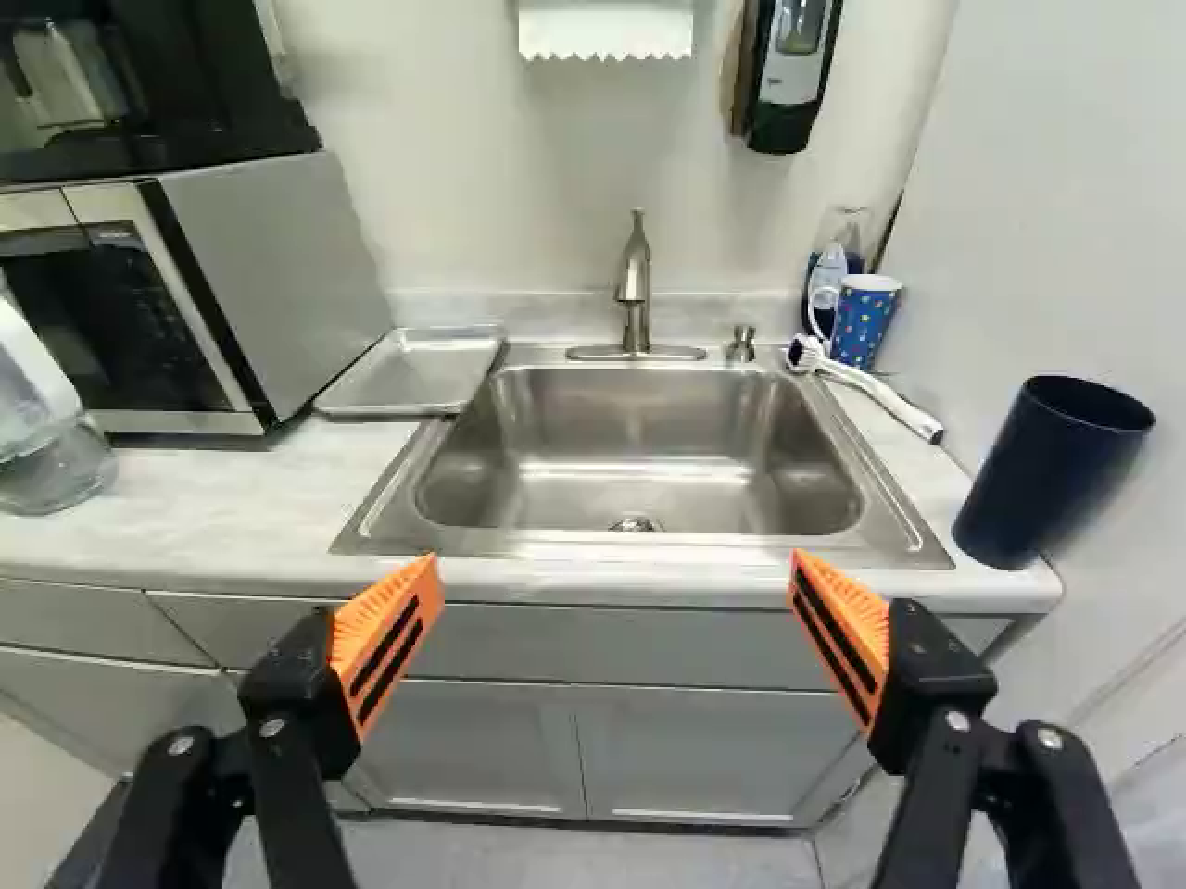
When the microwave near 199,300 and the tray near 421,371 are compared by distance to the camera, the closer is the microwave.
A ruler laid along the dark tumbler near 1072,434 would read about 7 in.
